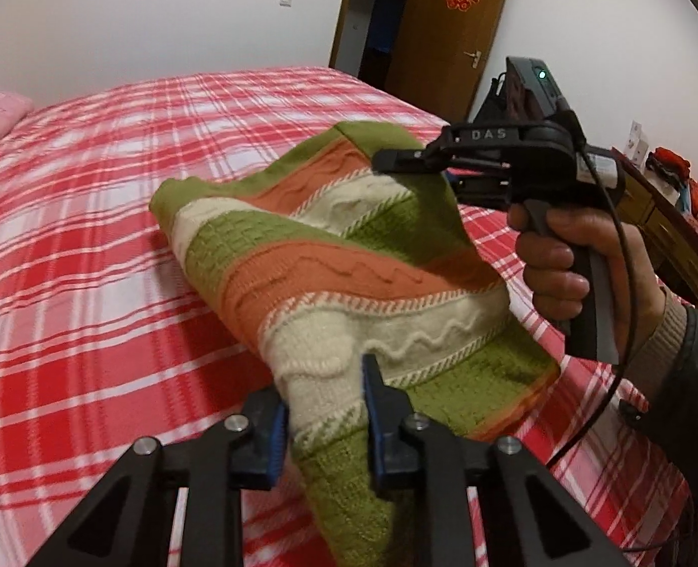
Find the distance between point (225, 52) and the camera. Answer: 56 in.
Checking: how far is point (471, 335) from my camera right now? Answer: 7 in.
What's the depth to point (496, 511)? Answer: 2 in.
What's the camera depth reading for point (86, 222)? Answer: 9 in.
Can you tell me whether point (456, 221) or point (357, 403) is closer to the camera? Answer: Point (357, 403).
